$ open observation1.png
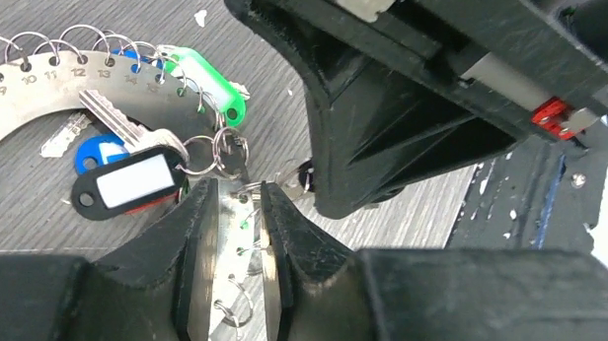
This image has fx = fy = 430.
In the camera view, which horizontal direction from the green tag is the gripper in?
right
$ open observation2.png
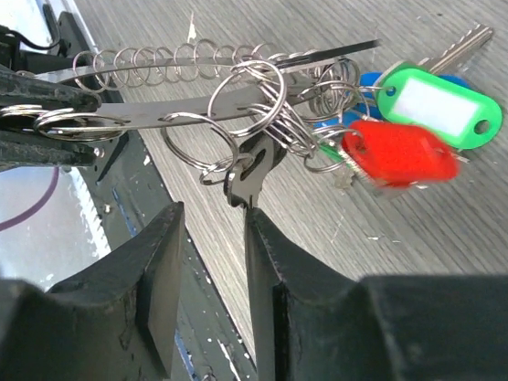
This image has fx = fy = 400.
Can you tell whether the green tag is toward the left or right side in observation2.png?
right
